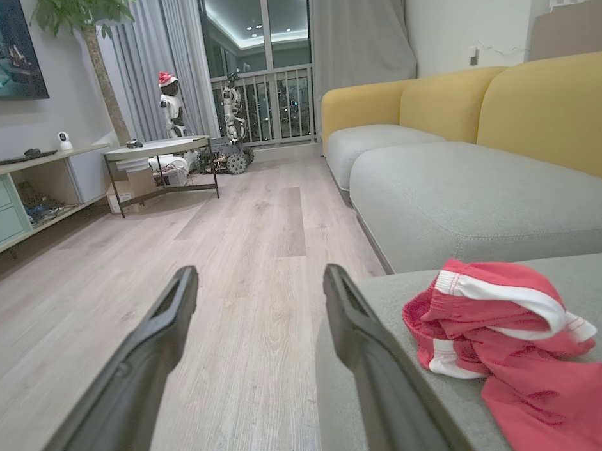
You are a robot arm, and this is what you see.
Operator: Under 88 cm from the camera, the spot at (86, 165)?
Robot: no
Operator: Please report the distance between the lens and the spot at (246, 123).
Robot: 367 cm
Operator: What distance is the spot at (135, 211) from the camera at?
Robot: 236 cm
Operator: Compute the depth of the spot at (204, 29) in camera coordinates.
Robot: 361 cm
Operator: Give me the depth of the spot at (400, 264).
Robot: 94 cm
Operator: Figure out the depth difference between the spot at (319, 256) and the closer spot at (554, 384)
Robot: 112 cm
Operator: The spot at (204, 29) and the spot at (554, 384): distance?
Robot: 433 cm
